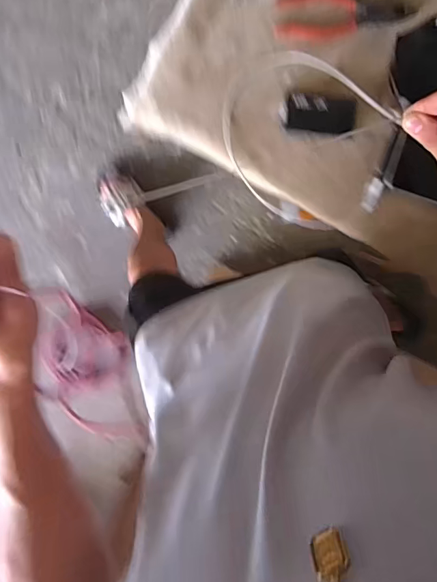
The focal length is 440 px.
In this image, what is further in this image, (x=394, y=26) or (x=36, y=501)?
(x=394, y=26)

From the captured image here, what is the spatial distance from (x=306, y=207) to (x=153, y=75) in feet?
0.775

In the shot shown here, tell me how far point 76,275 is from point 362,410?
1248 mm

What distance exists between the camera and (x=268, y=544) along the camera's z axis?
22.6 cm

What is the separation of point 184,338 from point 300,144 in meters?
0.292

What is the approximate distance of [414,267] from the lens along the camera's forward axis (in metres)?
0.563

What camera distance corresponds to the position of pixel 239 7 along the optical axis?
17.65 inches

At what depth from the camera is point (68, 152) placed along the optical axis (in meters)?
1.297

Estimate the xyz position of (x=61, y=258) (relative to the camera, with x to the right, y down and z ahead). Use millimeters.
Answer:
(-468, -120, 1396)

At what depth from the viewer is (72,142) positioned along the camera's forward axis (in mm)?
1285

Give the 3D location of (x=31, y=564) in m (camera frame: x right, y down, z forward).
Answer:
(-0.134, 0.193, 0.385)

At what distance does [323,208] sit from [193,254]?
2.826 ft

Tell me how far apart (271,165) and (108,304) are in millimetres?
1020

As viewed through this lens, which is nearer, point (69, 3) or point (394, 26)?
point (394, 26)

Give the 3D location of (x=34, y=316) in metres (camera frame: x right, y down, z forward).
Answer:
(-0.133, 0.012, 0.349)

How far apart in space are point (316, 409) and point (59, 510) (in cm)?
24.8

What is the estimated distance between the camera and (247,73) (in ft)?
1.538

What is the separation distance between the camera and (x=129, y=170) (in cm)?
126.9

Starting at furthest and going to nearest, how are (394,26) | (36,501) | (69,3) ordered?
(69,3) → (394,26) → (36,501)

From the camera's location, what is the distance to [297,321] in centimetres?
42.2

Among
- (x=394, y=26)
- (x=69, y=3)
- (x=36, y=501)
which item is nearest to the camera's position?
(x=36, y=501)

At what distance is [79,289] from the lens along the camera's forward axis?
55.70 inches
